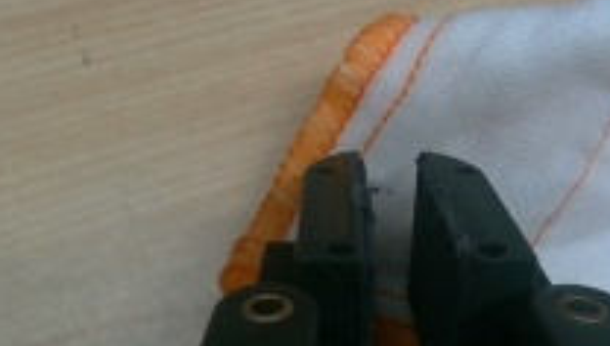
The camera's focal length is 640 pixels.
Q: I'm trying to tell which is farther from the camera, point <274, 7> or point <373, 159>.
A: point <274, 7>
B: point <373, 159>
A: A
Q: Point <68, 197> — depth?
A: 18 centimetres
B: 8 centimetres
C: 12 centimetres
A: C
Q: From the camera's point of view, is point <470, 321> or point <461, 45> farther away?
A: point <461, 45>
B: point <470, 321>
A: A
Q: Has point <388, 42> got more than 30 centimetres of space between it and the camera?
A: Yes
B: No
A: B
Q: How far away from the viewer does point <63, 86> sit?
A: 21 centimetres
B: 13 centimetres
C: 8 centimetres
A: B
